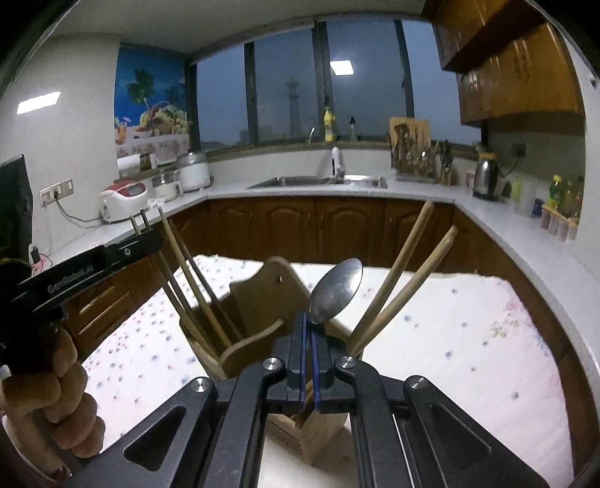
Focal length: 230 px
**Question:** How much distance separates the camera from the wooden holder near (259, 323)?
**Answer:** roughly 21 cm

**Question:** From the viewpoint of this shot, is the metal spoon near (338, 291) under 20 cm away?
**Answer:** yes

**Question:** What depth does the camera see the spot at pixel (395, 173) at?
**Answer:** roughly 145 cm

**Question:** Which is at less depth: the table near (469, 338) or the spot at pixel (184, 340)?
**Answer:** the table near (469, 338)

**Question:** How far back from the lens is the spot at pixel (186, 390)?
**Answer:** roughly 6 cm

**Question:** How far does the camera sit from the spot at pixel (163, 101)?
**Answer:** roughly 143 cm

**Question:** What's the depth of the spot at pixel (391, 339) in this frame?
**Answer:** roughly 31 cm

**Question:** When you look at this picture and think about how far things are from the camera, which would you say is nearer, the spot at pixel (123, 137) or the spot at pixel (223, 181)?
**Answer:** the spot at pixel (123, 137)

